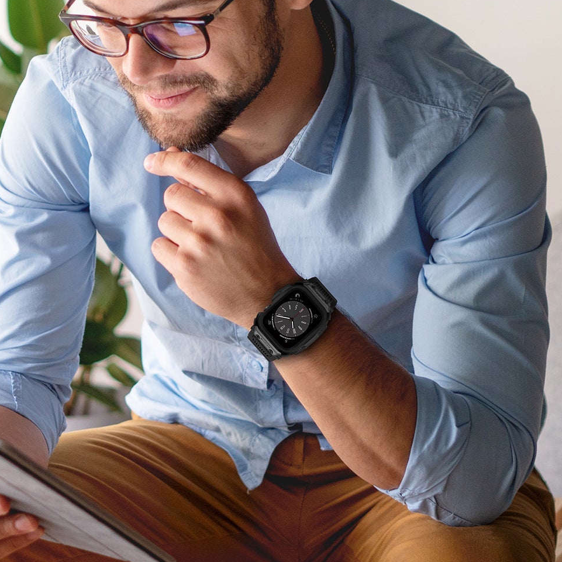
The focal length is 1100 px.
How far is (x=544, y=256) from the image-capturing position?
125 cm

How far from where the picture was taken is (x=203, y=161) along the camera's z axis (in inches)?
43.3

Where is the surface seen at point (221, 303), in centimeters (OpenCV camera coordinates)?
(-6, 2, 107)

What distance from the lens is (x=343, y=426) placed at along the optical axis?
1079mm

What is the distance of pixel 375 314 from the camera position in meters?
1.34

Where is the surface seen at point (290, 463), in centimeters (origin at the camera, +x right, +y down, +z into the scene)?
(1, 22, 137)

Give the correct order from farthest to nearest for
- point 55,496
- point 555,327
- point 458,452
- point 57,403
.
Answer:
1. point 555,327
2. point 57,403
3. point 458,452
4. point 55,496

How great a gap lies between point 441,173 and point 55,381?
51 cm

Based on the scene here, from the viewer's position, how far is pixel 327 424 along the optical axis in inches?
42.4

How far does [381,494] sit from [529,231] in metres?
0.36

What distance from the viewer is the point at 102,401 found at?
2.27 metres

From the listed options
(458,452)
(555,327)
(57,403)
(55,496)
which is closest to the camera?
(55,496)

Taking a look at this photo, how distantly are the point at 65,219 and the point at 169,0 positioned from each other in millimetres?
346

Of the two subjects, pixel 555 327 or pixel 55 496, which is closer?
pixel 55 496

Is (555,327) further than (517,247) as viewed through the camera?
Yes

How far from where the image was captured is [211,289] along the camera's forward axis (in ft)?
3.50

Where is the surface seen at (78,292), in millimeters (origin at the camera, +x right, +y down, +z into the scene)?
(-248, 14, 1341)

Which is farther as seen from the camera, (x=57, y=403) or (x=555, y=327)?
(x=555, y=327)

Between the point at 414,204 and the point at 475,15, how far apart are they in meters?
1.50

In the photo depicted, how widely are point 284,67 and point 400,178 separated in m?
0.20

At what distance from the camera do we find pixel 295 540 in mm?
1343

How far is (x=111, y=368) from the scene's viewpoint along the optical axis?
2.41 m

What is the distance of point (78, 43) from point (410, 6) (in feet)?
5.13
